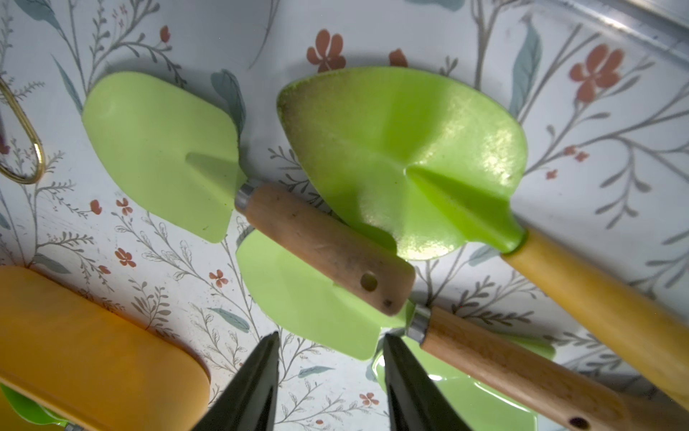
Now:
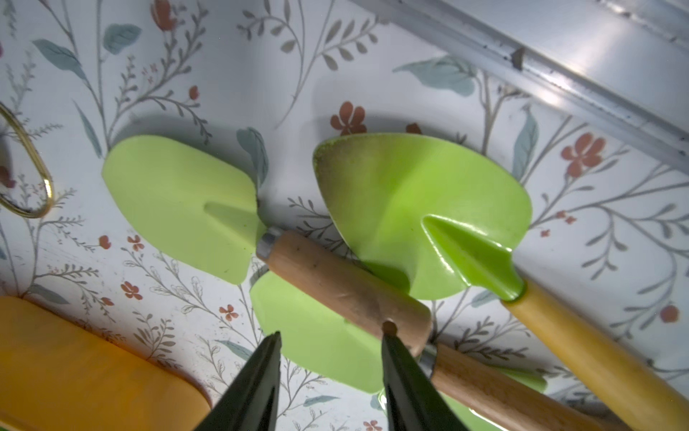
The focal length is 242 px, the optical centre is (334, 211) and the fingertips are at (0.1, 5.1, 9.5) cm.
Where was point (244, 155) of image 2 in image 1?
[221, 101]
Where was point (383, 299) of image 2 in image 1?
[365, 252]
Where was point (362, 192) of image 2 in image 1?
[336, 142]
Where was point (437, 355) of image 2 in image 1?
[431, 317]
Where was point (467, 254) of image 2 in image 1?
[457, 204]
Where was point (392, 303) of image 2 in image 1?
[374, 257]
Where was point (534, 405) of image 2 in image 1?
[537, 368]
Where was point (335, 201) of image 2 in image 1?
[307, 154]
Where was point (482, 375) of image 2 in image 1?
[481, 337]
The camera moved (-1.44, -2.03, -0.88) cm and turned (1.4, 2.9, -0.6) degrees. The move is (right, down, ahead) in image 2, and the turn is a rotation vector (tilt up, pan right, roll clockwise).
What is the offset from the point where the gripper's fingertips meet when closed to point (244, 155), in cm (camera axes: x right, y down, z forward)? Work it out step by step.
In image 1: (221, 101)
Lens distortion: small
Without the rotation = (221, 101) rotated by (-1.4, -2.9, 0.6) degrees = (208, 104)
Shift in y = 104 - 155 = -51 px
Pixels from centre = 104 - 211 = -107 px
Depth = (focal length * move down - pixels from centre * move ahead) / shift = (242 * (-2.03) - (-107) * (-0.88)) / (-51) = (-491.26 - 94.16) / (-51) = -585.42 / (-51) = 11.5 cm
Right of the camera ~ -4.2 cm
Down from the camera ~ -2.5 cm
Offset = (right, down, depth) - fingertips = (-4.2, -2.5, 11.5) - (0.1, 5.1, 9.5) = (-4.3, -7.6, 2.0) cm
Between the fingers? no
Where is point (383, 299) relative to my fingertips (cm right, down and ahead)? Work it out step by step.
In image 1: (365, 252)
Lens distortion: small, but non-square pixels can throw off triangulation
Depth by eye ~ 11.4 cm
Right of the camera ~ 2.3 cm
Down from the camera ~ 3.9 cm
Offset = (right, down, depth) - fingertips = (2.3, 3.9, 11.4) - (0.1, 5.1, 9.5) = (2.2, -1.2, 1.9) cm
Between the fingers? no
